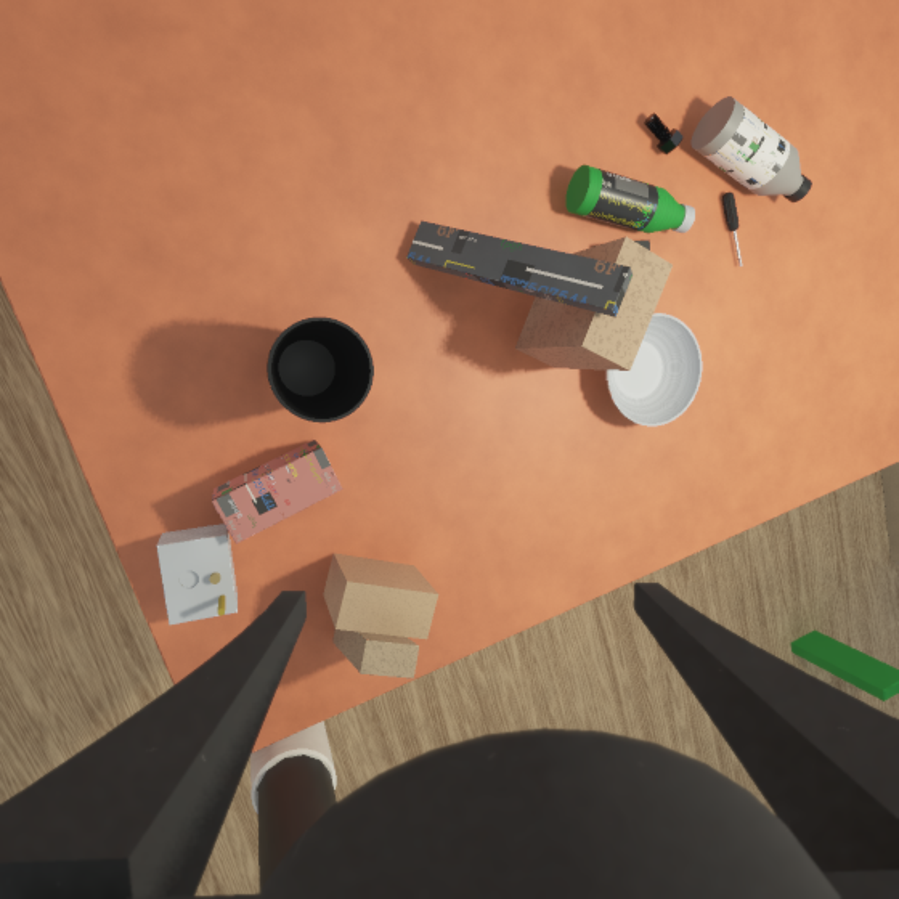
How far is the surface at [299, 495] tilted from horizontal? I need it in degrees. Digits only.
0
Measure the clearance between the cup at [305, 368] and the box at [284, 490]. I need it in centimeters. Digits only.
3.2
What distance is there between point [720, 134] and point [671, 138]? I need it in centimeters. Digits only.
5.0
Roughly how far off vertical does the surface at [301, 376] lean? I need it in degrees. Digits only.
90
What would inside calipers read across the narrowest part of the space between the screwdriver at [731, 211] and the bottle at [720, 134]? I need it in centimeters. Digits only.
1.3
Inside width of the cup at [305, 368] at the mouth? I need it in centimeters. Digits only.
8.1
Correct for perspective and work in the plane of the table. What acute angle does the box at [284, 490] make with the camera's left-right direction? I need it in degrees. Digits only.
24
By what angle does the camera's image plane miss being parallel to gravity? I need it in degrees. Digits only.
70
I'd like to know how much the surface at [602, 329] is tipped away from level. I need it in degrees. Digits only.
0
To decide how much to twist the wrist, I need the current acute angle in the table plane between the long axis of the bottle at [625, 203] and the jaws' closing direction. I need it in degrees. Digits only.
10
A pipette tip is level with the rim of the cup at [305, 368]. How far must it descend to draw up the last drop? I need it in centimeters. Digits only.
12.1
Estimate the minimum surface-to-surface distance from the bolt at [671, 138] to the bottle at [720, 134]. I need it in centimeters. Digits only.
2.2
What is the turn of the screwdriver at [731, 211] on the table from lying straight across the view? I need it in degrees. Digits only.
72
